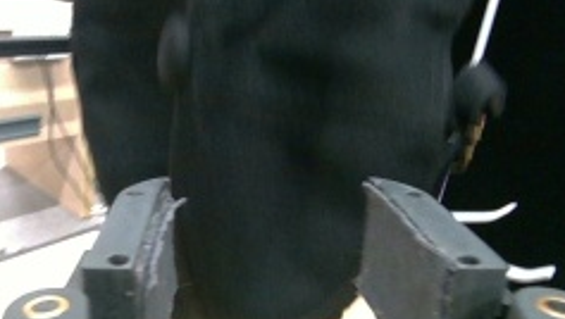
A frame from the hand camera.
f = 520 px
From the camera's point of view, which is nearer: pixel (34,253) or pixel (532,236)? Pixel (34,253), by the look of it.
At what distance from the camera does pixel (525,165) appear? The depth is 1.23 m.
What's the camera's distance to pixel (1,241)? Roughly 1.53 m from the viewpoint.
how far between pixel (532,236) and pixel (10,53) Roughly 1.28 m in a straight line.
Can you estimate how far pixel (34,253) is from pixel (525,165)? Somewhere around 1.07 m.
